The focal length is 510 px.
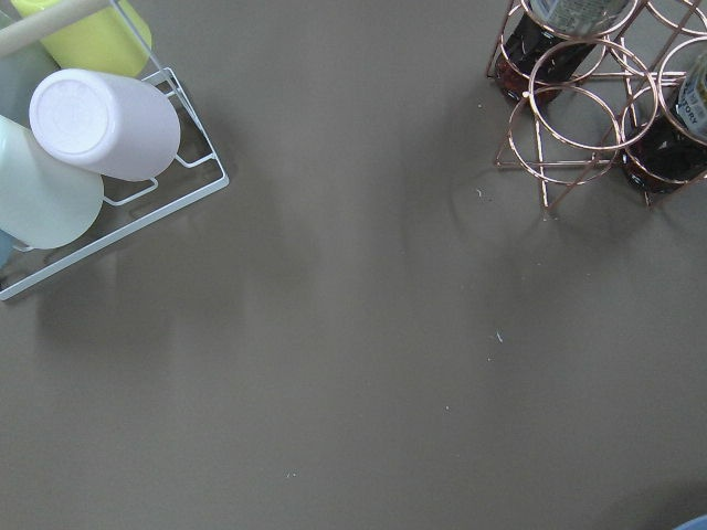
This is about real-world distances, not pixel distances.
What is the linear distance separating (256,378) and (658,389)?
0.324m

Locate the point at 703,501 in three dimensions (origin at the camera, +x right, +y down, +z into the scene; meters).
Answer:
(0.265, 0.178, 0.387)

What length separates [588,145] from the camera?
460 mm

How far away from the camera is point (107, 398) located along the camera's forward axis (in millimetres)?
427

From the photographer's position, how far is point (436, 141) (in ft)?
1.535

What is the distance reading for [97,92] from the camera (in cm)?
30.8

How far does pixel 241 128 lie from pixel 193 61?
89 millimetres

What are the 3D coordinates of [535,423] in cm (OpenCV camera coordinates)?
(14.3, 12.3, 40.6)

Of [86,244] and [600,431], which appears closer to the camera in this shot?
[600,431]

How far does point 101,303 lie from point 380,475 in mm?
278

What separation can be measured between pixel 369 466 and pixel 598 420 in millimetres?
184

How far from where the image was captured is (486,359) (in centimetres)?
42.0

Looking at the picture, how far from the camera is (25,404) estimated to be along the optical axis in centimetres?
42.8

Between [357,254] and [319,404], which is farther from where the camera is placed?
[357,254]

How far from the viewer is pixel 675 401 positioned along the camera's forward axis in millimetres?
405

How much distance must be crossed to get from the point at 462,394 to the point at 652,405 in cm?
14.9

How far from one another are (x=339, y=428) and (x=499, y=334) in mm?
152

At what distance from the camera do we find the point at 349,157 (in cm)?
46.8

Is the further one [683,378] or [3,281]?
[3,281]

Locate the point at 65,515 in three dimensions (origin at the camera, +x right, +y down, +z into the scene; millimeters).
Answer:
(-229, 196, 406)

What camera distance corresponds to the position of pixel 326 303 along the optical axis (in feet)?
1.435
